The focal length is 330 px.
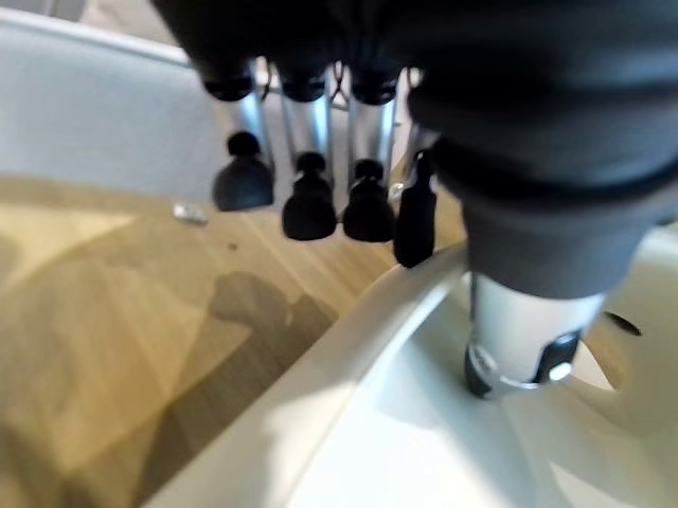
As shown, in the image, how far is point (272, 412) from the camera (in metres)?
0.077

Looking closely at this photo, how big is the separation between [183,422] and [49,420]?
0.058 m

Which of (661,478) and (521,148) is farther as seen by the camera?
(661,478)

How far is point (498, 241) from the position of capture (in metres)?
0.070

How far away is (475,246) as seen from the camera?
0.077 meters

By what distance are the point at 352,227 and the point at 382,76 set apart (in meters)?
0.059

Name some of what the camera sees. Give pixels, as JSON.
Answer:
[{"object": "slipper", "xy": [391, 434]}]

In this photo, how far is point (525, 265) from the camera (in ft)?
0.230

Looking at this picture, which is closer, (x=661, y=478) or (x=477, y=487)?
(x=477, y=487)

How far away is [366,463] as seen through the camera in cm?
11.8

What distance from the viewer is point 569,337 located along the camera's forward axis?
83 millimetres

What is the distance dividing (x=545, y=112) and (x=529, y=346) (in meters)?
0.060

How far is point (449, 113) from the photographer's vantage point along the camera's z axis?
0.060m

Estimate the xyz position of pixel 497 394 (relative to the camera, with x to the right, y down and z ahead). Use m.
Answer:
(0.056, 0.045, 0.123)

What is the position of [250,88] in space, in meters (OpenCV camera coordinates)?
(-0.034, -0.065, 0.117)

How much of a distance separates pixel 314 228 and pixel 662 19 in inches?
4.71

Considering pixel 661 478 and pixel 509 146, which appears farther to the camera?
pixel 661 478

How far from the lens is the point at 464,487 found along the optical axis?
0.127 meters
